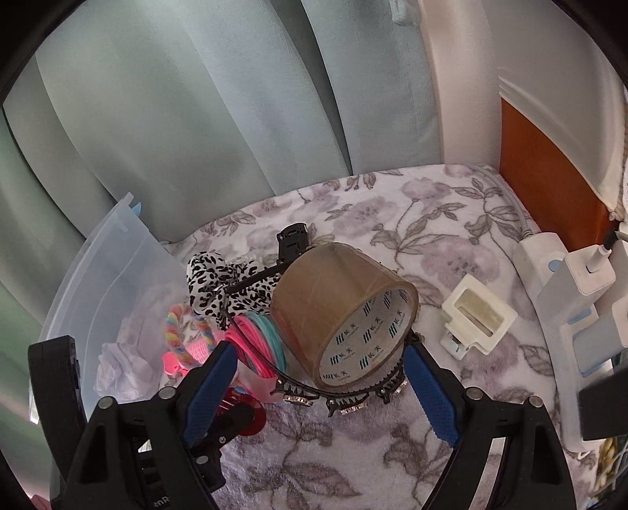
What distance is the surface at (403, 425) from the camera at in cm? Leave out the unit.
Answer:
13
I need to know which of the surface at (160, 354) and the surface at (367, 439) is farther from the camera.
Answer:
surface at (160, 354)
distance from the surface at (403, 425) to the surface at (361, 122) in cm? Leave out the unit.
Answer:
29
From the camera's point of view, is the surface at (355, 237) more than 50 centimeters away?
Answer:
No
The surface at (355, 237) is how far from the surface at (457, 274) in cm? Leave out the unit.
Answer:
11
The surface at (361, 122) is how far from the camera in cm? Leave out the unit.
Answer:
23
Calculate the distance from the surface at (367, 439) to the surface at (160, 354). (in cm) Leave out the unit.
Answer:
26
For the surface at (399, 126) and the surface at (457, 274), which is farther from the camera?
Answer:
surface at (399, 126)
